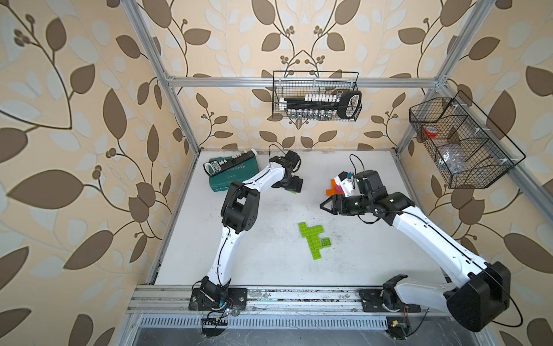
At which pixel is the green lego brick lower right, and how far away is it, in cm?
(316, 254), 85.5 cm
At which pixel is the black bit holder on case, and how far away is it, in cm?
(211, 167), 106.8 cm
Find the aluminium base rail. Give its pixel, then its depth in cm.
(161, 309), 73.4 cm
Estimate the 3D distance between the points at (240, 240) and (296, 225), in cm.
34.3
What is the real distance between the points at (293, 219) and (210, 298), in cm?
44.1
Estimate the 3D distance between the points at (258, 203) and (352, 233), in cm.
50.3
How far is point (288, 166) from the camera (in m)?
0.775
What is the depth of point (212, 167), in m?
1.062
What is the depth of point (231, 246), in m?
0.622
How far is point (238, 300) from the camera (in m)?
0.748
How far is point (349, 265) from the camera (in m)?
0.838
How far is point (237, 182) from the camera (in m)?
0.626
